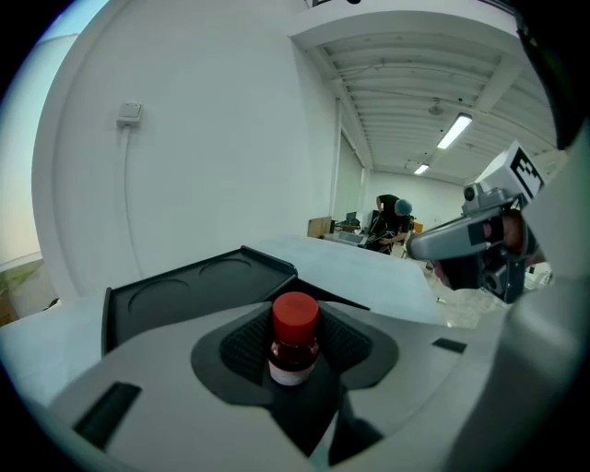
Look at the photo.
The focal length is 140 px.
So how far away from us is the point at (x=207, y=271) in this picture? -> 190 millimetres
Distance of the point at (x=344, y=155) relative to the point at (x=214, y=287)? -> 2981 millimetres
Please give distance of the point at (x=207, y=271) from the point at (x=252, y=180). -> 643 millimetres
